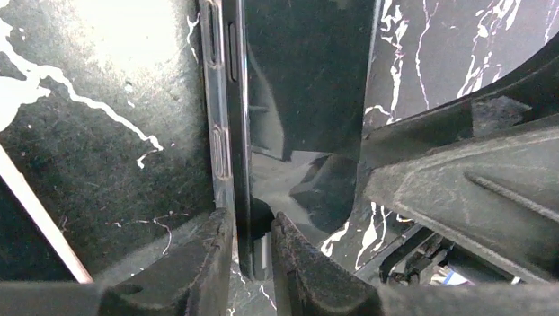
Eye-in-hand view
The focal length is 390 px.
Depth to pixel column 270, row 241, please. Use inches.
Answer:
Close to 6.1 in.
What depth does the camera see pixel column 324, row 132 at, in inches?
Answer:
Roughly 6.2 in.
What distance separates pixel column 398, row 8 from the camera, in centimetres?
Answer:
Somewhere near 18.2 cm.
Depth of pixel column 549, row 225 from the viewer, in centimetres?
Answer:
Looks like 13.9 cm.
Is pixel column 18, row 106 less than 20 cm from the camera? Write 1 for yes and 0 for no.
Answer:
1
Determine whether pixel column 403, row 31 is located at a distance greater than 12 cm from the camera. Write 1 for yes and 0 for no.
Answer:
1
